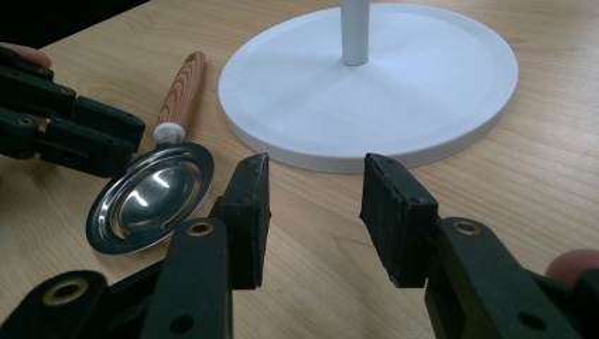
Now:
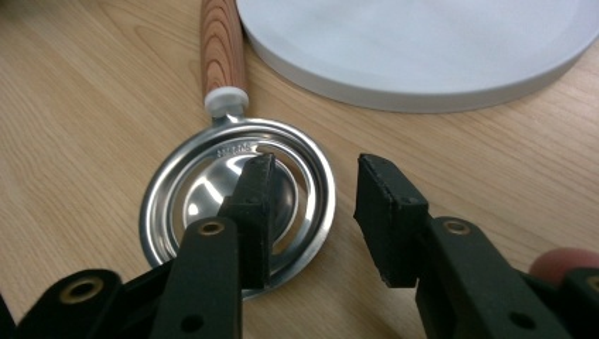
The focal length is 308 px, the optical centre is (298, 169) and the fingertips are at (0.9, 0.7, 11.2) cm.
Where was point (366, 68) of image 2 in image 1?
[322, 139]
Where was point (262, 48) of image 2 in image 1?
[236, 127]
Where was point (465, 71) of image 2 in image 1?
[404, 135]
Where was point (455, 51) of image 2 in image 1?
[396, 120]
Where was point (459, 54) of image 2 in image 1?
[400, 122]
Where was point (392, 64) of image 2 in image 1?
[344, 134]
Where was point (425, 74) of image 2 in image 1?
[372, 140]
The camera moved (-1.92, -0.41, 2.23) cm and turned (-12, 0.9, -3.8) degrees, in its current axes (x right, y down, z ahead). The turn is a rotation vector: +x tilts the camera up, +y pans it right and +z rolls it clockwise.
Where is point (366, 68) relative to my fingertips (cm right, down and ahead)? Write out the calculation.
Same point in image 1: (322, 139)
Lens distortion: small
Without the rotation = (322, 139) rotated by (12, -0.9, 3.8) degrees = (322, 73)
Parallax in x = 322 - 366 = -44 px
Pixels from centre = 322 - 298 = 24 px
Depth = (focal length × move right - pixels from centre × move ahead) / parallax = (308 × (-1.92) - 24 × 2.23) / (-44) = (-591.36 - 53.52) / (-44) = -644.88 / (-44) = 14.7 cm
Right of the camera = (x - centre x) × depth / focal length = (366 - 298) × 14.7 / 308 = 3.2 cm
Down from the camera = (y - centre y) × depth / focal length = (68 - 169) × 14.7 / 308 = -4.8 cm
Offset = (right, down, depth) - fingertips = (3.2, -4.8, 14.7) - (0.9, 0.7, 11.2) = (2.3, -5.5, 3.5) cm
Is that point where the fingertips would close? no
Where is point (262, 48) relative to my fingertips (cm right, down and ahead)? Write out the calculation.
Same point in image 1: (236, 127)
Lens distortion: small
Without the rotation = (236, 127) rotated by (12, -0.9, 3.8) degrees = (233, 54)
Parallax in x = 233 - 262 = -29 px
Pixels from centre = 233 - 298 = -65 px
Depth = (focal length × move right - pixels from centre × move ahead) / parallax = (308 × (-1.92) - (-65) × 2.23) / (-29) = (-591.36 - (-144.95)) / (-29) = -446.41 / (-29) = 15.4 cm
Right of the camera = (x - centre x) × depth / focal length = (262 - 298) × 15.4 / 308 = -1.8 cm
Down from the camera = (y - centre y) × depth / focal length = (48 - 169) × 15.4 / 308 = -6.1 cm
Offset = (right, down, depth) - fingertips = (-1.8, -6.1, 15.4) - (0.9, 0.7, 11.2) = (-2.7, -6.8, 4.2) cm
Is that point where the fingertips would close? no
